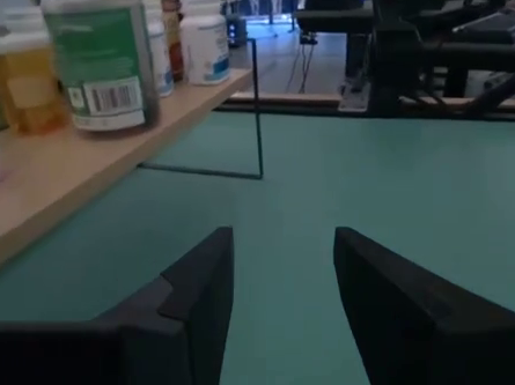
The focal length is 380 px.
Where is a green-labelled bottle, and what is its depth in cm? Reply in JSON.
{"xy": [103, 61], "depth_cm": 23.5}
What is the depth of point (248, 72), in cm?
43.4
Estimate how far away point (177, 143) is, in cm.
63.7
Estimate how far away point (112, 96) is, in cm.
24.6
